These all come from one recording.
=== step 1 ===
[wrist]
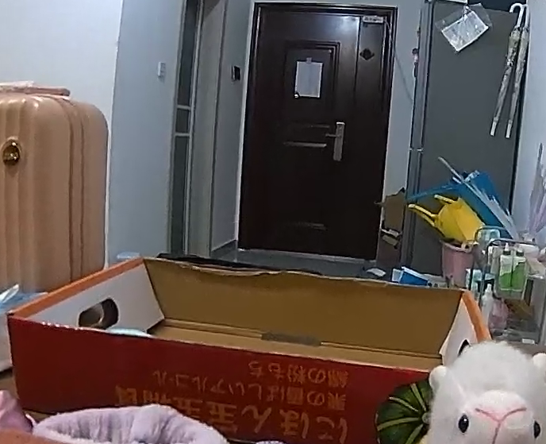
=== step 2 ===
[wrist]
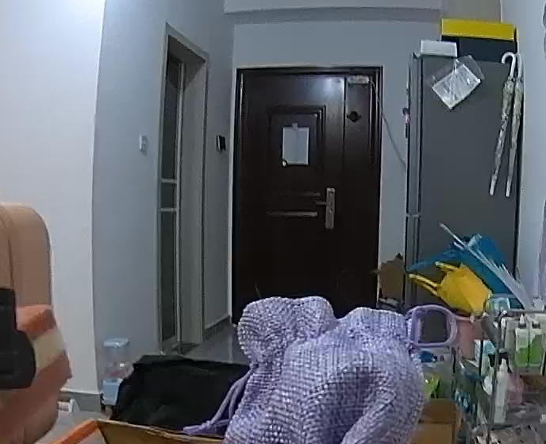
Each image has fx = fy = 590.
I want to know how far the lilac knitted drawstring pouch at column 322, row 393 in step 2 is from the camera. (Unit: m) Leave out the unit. 0.14
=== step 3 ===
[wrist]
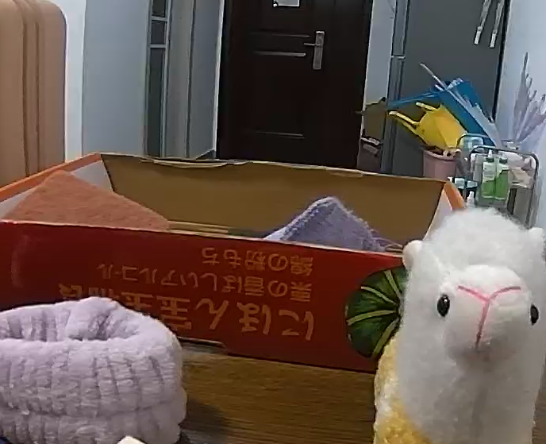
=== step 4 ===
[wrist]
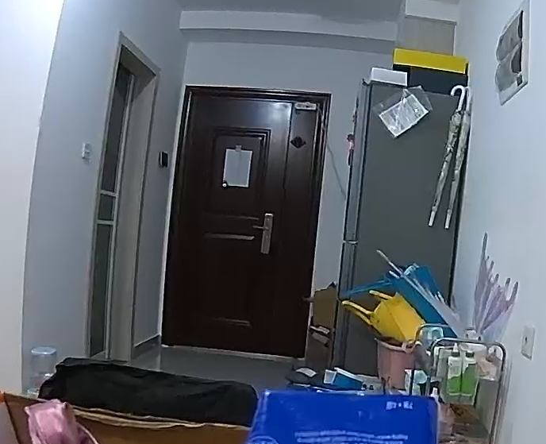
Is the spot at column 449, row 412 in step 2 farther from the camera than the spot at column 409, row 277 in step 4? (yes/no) no
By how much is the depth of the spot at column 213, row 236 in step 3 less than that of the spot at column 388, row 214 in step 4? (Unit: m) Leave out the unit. 2.57
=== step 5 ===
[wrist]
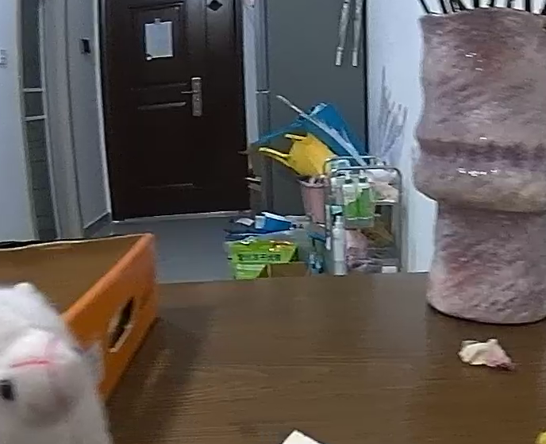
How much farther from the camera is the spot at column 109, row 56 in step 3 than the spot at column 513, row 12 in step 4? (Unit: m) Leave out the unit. 0.85
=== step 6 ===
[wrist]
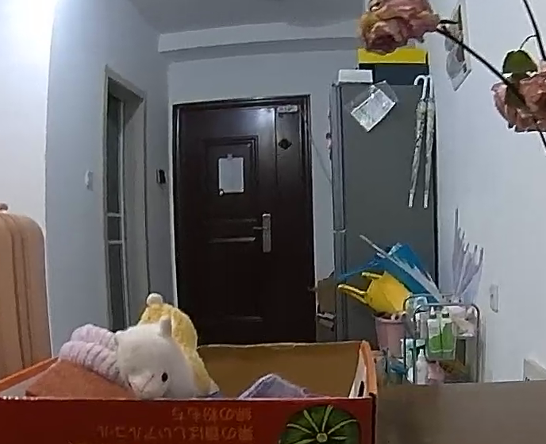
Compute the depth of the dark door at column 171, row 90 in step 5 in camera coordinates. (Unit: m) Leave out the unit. 4.71
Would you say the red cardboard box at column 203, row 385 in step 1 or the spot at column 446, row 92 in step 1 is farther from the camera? spot at column 446, row 92 in step 1
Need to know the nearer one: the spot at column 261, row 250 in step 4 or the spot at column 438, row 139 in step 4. spot at column 438, row 139 in step 4
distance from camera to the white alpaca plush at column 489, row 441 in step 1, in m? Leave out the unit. 0.18
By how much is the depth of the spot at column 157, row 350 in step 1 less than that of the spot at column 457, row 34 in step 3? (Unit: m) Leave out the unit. 2.45
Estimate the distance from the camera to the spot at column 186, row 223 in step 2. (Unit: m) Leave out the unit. 4.05
